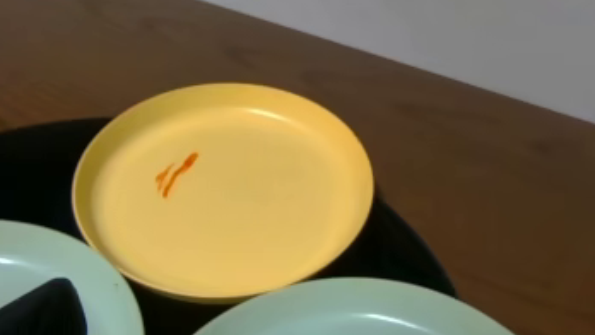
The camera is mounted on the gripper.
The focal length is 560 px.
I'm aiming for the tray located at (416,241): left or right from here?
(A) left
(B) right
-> B
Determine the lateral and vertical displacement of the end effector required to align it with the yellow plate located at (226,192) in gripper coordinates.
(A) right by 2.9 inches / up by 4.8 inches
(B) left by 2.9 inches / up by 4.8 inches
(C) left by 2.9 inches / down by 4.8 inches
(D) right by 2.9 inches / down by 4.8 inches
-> C
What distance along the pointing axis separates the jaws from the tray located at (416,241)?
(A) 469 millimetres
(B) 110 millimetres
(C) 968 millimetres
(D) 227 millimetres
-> D
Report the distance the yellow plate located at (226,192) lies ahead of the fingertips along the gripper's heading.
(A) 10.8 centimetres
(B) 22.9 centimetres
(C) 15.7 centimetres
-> B
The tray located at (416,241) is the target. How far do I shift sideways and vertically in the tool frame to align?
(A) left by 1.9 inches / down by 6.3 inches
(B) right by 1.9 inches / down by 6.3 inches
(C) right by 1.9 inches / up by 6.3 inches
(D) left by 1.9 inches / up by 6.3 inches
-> B
